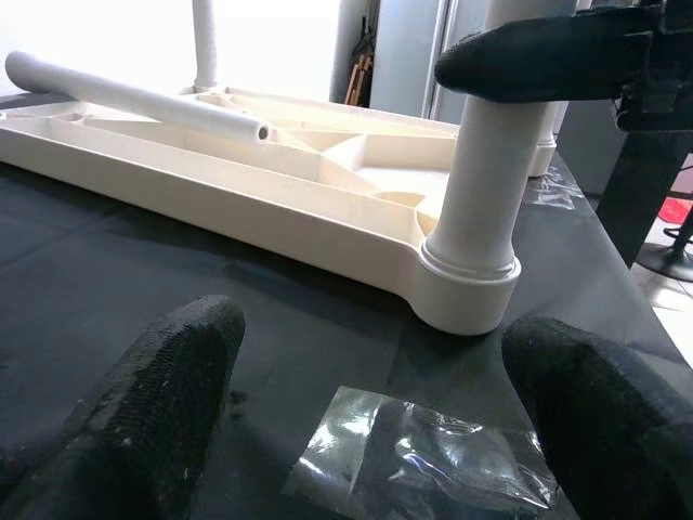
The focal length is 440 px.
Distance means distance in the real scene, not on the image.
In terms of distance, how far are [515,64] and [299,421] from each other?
0.161 meters

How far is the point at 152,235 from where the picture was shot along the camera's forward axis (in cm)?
30.3

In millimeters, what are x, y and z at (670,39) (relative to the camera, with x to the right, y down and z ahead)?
(108, -74, 148)

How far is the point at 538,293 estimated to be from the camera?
0.286 metres

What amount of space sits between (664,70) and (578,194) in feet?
1.159

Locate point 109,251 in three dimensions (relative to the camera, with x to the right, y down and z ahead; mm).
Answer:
(-154, -4, 282)

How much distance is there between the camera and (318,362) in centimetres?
21.0

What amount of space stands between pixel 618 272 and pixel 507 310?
12.2cm

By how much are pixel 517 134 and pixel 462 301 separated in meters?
0.082

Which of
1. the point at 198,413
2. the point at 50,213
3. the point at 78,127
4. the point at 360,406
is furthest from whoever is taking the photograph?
the point at 78,127

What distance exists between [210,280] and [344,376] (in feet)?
0.354

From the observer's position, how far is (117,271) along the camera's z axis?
10.38 inches

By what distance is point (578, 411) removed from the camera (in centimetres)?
7.5

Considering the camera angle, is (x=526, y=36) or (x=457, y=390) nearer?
(x=526, y=36)

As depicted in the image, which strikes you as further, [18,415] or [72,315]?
[72,315]

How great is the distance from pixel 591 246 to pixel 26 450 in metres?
0.382

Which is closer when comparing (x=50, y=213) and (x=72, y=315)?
(x=72, y=315)

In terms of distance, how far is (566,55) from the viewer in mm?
159

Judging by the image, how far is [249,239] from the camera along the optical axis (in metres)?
0.288

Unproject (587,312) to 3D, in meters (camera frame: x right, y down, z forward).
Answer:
(0.145, 0.033, 0.270)

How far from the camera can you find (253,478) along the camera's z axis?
0.505 feet

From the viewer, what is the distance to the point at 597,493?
71 millimetres

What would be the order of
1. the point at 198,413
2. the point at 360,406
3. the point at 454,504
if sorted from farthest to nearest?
the point at 360,406 → the point at 454,504 → the point at 198,413
